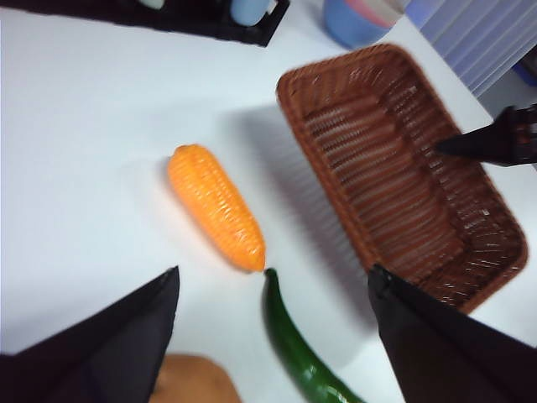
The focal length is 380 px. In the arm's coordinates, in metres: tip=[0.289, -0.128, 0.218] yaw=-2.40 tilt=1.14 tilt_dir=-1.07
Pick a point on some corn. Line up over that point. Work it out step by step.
Corn: at (217, 204)
Going straight down, the gripper lands at: (171, 384)
Error right in the picture ≈ 0.017 m
Error up in the picture ≈ 0.152 m
Picture right, in the arm's axes = (cos(yaw), sin(yaw)) = (cos(-2.40), sin(-2.40)) = (-0.737, -0.675)
Picture up, in the arm's axes = (-sin(yaw), cos(yaw)) = (0.675, -0.737)
Move = error right × picture right + error up × picture up = 0.017 × (-0.737, -0.675) + 0.152 × (0.675, -0.737) = (0.090, -0.123) m
Target = tip + move = (0.289, -0.128) + (0.090, -0.123) = (0.379, -0.251) m
Length of the move = √(0.090² + (-0.123)²) = 0.152 m
Lined up already (within 0.02 m)? 0.152 ≥ 0.02, so no
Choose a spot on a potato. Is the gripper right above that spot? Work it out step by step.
Potato: at (194, 382)
Going straight down, the gripper lands at: (171, 384)
Error right in the picture ≈ 0.013 m
Error up in the picture ≈ 0.003 m
Picture right, in the arm's axes = (cos(yaw), sin(yaw)) = (cos(-2.40), sin(-2.40)) = (-0.737, -0.675)
Picture up, in the arm's axes = (-sin(yaw), cos(yaw)) = (0.675, -0.737)
Move = error right × picture right + error up × picture up = 0.013 × (-0.737, -0.675) + 0.003 × (0.675, -0.737) = (-0.008, -0.011) m
Target = tip + move = (0.289, -0.128) + (-0.008, -0.011) = (0.281, -0.139) m
Length of the move = √((-0.008)² + (-0.011)²) = 0.014 m
Lined up (within 0.02 m)? 0.014 < 0.02, so yes
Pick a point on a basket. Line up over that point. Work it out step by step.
Basket: at (403, 184)
Going straight down, the gripper lands at: (171, 384)
Error right in the picture ≈ 0.241 m
Error up in the picture ≈ 0.256 m
Picture right, in the arm's axes = (cos(yaw), sin(yaw)) = (cos(-2.40), sin(-2.40)) = (-0.737, -0.675)
Picture up, in the arm's axes = (-sin(yaw), cos(yaw)) = (0.675, -0.737)
Move = error right × picture right + error up × picture up = 0.241 × (-0.737, -0.675) + 0.256 × (0.675, -0.737) = (-0.005, -0.351) m
Target = tip + move = (0.289, -0.128) + (-0.005, -0.351) = (0.284, -0.479) m
Length of the move = √((-0.005)² + (-0.351)²) = 0.351 m
Lined up already (within 0.02 m)? 0.351 ≥ 0.02, so no
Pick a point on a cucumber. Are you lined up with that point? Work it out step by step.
Cucumber: at (298, 344)
Going straight down, the gripper lands at: (171, 384)
Error right in the picture ≈ 0.107 m
Error up in the picture ≈ 0.052 m
Picture right, in the arm's axes = (cos(yaw), sin(yaw)) = (cos(-2.40), sin(-2.40)) = (-0.737, -0.675)
Picture up, in the arm's axes = (-sin(yaw), cos(yaw)) = (0.675, -0.737)
Move = error right × picture right + error up × picture up = 0.107 × (-0.737, -0.675) + 0.052 × (0.675, -0.737) = (-0.044, -0.111) m
Target = tip + move = (0.289, -0.128) + (-0.044, -0.111) = (0.245, -0.239) m
Length of the move = √((-0.044)² + (-0.111)²) = 0.119 m
Lined up (within 0.02 m)? 0.119 ≥ 0.02, so no
